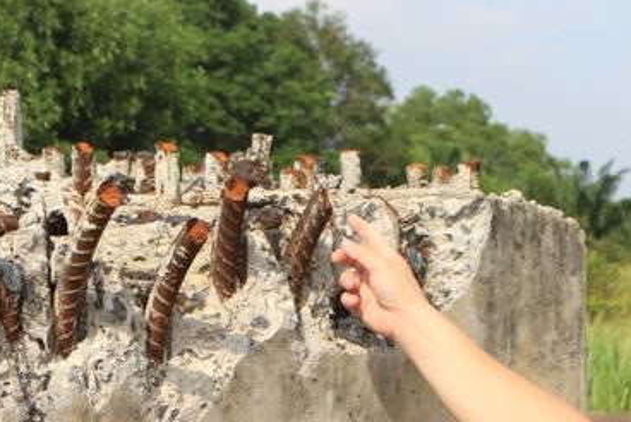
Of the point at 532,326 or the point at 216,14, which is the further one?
the point at 216,14

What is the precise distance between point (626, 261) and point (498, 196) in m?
17.8

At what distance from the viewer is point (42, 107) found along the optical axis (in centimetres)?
1913

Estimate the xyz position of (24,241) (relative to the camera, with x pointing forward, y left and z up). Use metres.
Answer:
(2.49, 0.51, -0.05)

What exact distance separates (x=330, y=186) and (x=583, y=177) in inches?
804

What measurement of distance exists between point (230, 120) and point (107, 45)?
8.23m

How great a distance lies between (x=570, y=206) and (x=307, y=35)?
14.9 m

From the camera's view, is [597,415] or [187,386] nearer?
[187,386]

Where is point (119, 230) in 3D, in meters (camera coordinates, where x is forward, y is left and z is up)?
(2.71, 0.38, -0.04)

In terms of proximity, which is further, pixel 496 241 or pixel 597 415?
pixel 597 415

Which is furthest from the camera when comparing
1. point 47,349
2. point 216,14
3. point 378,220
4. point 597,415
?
point 216,14

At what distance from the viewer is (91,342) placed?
253 cm

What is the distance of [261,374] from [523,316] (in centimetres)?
82

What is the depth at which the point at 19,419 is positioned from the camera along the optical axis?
2.43 meters

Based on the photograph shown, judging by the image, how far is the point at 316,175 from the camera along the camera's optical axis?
11.2 feet

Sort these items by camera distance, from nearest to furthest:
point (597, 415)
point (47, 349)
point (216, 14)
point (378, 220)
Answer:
point (47, 349), point (378, 220), point (597, 415), point (216, 14)

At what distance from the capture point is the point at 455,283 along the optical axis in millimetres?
3052

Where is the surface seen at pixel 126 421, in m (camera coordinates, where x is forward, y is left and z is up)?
(2.53, 0.34, -0.38)

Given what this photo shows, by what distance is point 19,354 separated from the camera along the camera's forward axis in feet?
8.07

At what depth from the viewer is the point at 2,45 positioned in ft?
63.7

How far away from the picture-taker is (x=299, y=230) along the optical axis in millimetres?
2753

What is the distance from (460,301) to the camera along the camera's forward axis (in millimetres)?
3047

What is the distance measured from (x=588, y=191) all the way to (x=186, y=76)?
6.94 m
